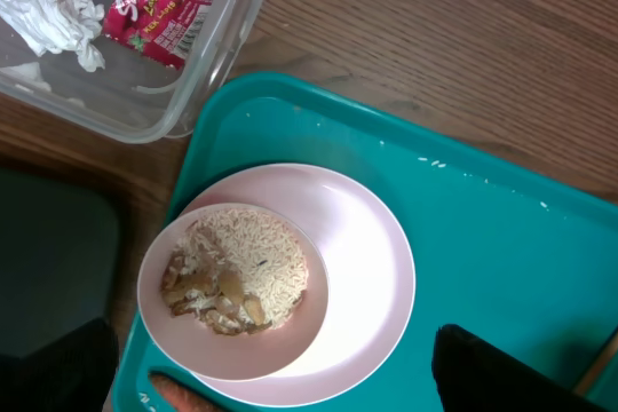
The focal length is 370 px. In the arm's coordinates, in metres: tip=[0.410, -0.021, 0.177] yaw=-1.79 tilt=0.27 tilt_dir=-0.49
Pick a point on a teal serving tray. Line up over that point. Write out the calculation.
Teal serving tray: pixel (525, 246)
Spot straight below the gripper: (258, 210)
Offset right in the picture: about 0.211 m
Offset up in the picture: about -0.034 m
Picture right, in the arm's axes = (cos(yaw), sin(yaw)) = (cos(-1.79), sin(-1.79)) = (-0.217, -0.976)
Picture up, in the arm's axes = (-sin(yaw), cos(yaw)) = (0.976, -0.217)
Move = offset right * picture right + offset up * picture up = 0.211 * (-0.217, -0.976) + (-0.034) * (0.976, -0.217) = (-0.079, -0.199) m
Goal = tip + move = (0.410, -0.021) + (-0.079, -0.199) = (0.331, -0.220) m
Length of the move = sqrt((-0.079)^2 + (-0.199)^2) = 0.214 m
Already lined up (within 0.02 m)? 0.214 >= 0.02, so no
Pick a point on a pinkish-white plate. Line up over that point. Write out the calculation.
Pinkish-white plate: pixel (346, 219)
Spot straight below the gripper: (258, 210)
Offset right in the picture: about 0.065 m
Offset up in the picture: about -0.009 m
Picture right, in the arm's axes = (cos(yaw), sin(yaw)) = (cos(-1.79), sin(-1.79)) = (-0.217, -0.976)
Picture up, in the arm's axes = (-sin(yaw), cos(yaw)) = (0.976, -0.217)
Move = offset right * picture right + offset up * picture up = 0.065 * (-0.217, -0.976) + (-0.009) * (0.976, -0.217) = (-0.023, -0.061) m
Goal = tip + move = (0.410, -0.021) + (-0.023, -0.061) = (0.387, -0.082) m
Length of the move = sqrt((-0.023)^2 + (-0.061)^2) = 0.065 m
Already lined up (within 0.02 m)? 0.065 >= 0.02, so no
